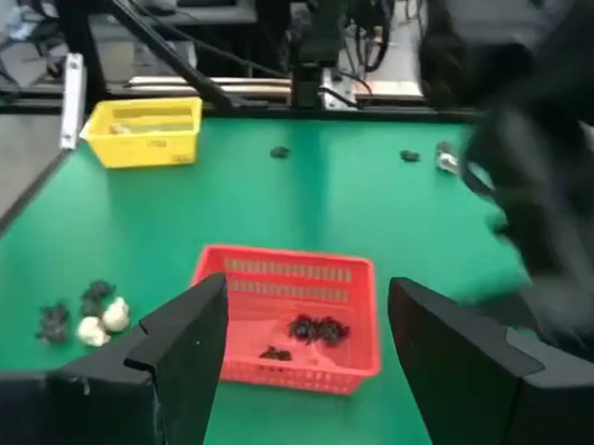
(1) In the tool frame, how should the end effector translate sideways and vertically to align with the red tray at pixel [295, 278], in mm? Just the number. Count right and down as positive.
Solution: 7, 125
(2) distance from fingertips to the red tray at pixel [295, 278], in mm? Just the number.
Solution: 271
